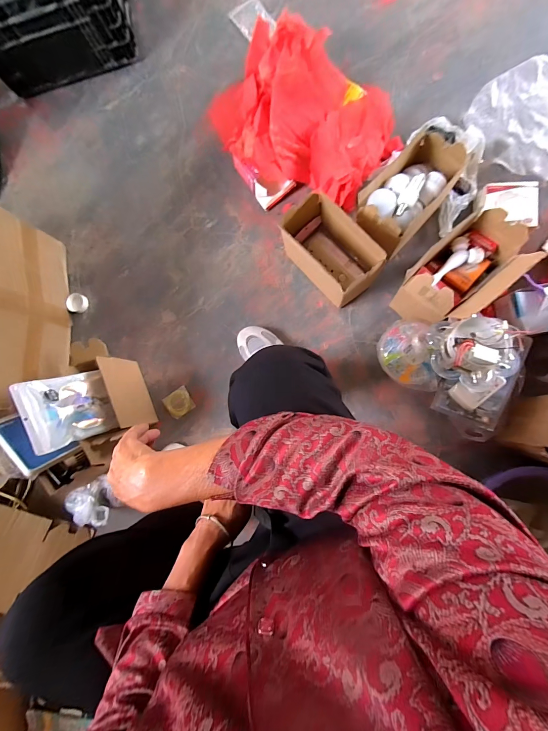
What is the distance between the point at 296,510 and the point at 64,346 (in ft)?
2.751

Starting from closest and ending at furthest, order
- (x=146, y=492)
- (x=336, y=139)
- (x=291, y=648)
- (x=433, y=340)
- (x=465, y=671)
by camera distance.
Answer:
(x=465, y=671) < (x=291, y=648) < (x=146, y=492) < (x=433, y=340) < (x=336, y=139)

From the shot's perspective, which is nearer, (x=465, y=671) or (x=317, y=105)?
(x=465, y=671)

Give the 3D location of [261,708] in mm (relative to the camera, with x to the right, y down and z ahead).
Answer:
(-7, 189, 169)

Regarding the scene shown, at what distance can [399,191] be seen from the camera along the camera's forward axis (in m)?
0.614

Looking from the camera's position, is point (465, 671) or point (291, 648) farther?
point (291, 648)

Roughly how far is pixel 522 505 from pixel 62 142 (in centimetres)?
156.5

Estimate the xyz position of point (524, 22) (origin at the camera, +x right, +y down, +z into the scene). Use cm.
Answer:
(62.2, -85.3, 76.0)

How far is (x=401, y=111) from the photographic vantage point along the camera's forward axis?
79.3 centimetres

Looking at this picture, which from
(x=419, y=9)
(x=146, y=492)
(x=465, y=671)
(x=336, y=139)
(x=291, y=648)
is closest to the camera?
(x=465, y=671)

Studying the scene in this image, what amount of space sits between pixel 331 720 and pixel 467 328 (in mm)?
639

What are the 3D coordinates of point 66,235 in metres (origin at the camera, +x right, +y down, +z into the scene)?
(-0.609, -0.380, 0.894)

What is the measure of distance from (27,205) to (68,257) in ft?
0.761

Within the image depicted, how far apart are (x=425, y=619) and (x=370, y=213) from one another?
0.638 m

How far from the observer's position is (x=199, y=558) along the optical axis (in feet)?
1.278

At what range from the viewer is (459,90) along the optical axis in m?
0.771

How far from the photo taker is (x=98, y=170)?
0.906 metres

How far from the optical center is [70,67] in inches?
38.11

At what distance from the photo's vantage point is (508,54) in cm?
76.1

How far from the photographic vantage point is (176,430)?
784 millimetres

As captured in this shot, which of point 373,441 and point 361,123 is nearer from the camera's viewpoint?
point 373,441

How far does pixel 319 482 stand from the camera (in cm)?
24.7

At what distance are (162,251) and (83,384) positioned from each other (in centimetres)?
41.1
